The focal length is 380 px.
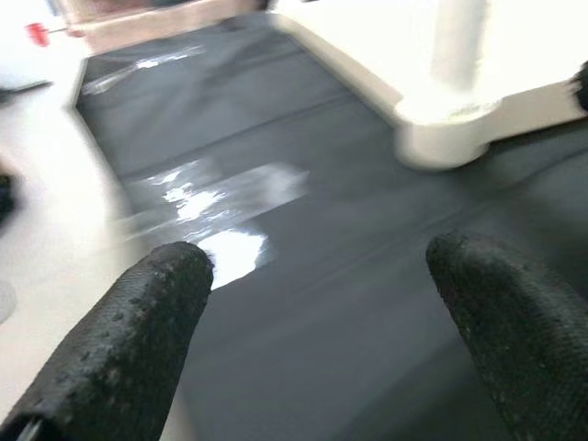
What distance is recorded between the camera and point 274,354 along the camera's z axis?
0.18 m

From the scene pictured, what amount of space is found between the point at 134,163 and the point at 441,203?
0.28 meters

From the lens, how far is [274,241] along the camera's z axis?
0.25m

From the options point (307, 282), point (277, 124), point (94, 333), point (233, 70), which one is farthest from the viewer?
point (233, 70)

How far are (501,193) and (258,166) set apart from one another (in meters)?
0.19

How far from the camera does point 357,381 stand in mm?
167

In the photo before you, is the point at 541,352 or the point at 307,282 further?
the point at 307,282

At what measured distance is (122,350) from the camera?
0.06 meters

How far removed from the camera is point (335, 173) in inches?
11.87

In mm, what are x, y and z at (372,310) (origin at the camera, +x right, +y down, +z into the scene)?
(39, 47, 195)

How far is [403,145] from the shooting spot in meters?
0.32

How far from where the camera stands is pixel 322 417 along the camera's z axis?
0.517 feet

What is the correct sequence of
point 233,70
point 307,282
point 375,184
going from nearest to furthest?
1. point 307,282
2. point 375,184
3. point 233,70

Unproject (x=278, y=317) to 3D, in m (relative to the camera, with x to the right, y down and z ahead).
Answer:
(-0.010, 0.052, 0.199)

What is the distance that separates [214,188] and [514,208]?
0.22 meters

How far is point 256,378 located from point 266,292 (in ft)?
0.17

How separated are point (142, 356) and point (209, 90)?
1.528 ft

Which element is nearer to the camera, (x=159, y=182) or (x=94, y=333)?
(x=94, y=333)

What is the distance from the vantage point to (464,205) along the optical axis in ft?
0.83

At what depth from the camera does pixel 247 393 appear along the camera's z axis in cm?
16.9

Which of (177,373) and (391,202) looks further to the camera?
(391,202)

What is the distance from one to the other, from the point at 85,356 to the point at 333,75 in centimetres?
46.3

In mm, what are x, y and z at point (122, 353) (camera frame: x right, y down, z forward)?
(-28, 22, 60)
